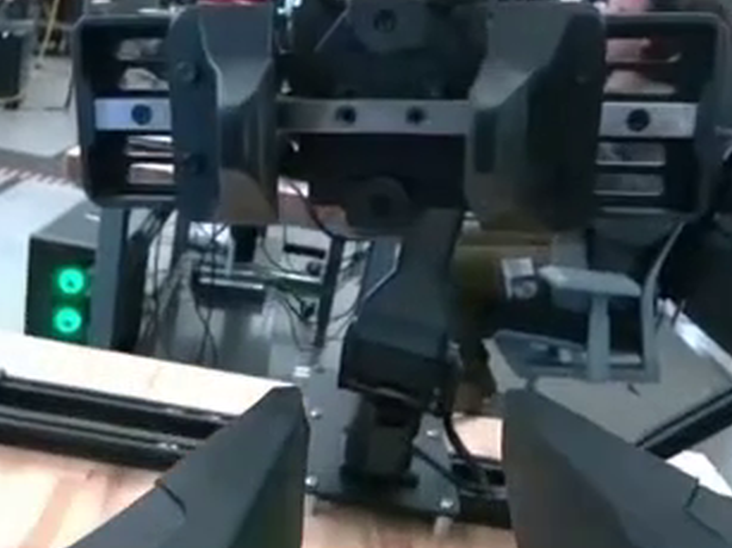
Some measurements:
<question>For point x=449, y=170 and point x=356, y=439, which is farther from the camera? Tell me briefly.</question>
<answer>Depth comparison of point x=449, y=170 and point x=356, y=439: the farther is point x=356, y=439.</answer>
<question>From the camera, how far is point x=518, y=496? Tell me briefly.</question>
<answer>The depth of point x=518, y=496 is 9.7 centimeters.</answer>
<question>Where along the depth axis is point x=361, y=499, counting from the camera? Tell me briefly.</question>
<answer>Point x=361, y=499 sits 59.4 centimeters from the camera.</answer>
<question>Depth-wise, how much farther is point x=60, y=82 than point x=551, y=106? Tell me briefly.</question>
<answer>How much farther point x=60, y=82 is than point x=551, y=106 from the camera: 536.5 centimeters.</answer>
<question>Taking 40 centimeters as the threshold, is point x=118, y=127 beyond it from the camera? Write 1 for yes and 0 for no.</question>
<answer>0</answer>
